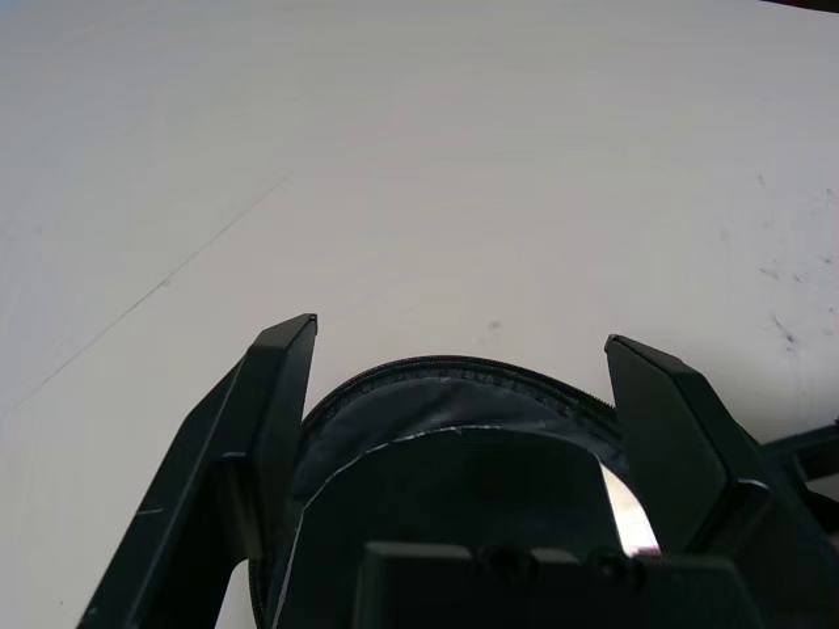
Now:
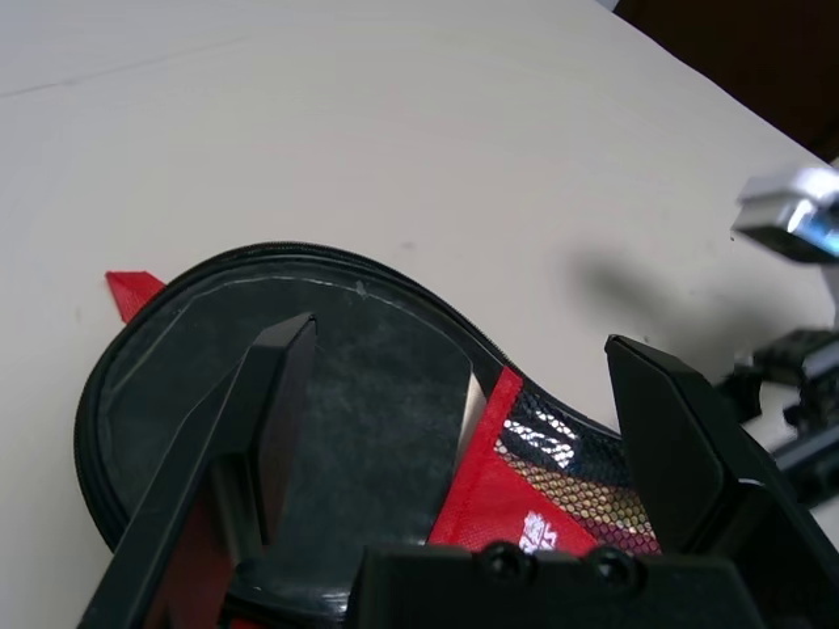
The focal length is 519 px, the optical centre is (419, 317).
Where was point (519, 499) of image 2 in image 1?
hidden
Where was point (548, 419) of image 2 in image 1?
hidden
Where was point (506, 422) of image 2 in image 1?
hidden
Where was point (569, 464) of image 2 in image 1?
hidden
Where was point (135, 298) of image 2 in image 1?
hidden
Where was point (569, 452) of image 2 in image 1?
hidden
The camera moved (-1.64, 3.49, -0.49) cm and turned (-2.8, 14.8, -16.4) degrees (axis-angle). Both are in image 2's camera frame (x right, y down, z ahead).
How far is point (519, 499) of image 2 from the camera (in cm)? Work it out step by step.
Match in image 1: hidden, so can't triangulate
Depth ≈ 24.9 cm
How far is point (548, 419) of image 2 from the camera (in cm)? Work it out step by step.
Match in image 1: hidden, so can't triangulate
Depth ≈ 27.7 cm
